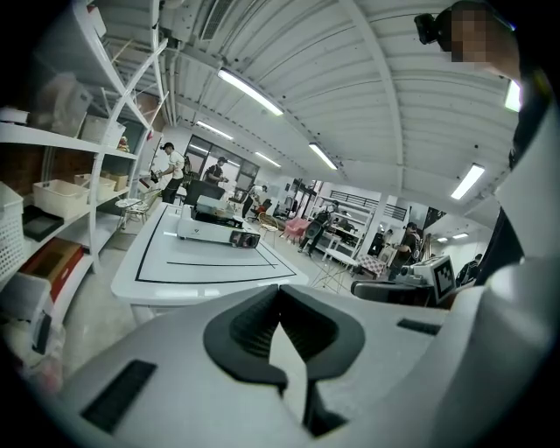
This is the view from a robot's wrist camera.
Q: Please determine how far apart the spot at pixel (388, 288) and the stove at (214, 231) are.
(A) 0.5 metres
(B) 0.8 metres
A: (A) 0.5 metres
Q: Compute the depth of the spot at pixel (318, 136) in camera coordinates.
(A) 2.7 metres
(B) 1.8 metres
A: (A) 2.7 metres
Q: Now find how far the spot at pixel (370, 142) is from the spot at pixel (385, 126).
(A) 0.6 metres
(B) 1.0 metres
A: (A) 0.6 metres
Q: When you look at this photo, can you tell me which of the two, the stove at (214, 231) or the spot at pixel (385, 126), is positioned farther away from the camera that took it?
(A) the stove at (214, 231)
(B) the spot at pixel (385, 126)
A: (B) the spot at pixel (385, 126)
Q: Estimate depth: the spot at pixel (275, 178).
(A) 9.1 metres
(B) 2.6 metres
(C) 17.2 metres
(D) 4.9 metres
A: (D) 4.9 metres
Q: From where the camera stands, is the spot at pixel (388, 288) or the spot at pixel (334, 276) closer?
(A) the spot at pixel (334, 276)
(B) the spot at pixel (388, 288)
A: (B) the spot at pixel (388, 288)
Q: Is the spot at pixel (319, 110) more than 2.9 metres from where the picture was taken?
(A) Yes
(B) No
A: (B) No
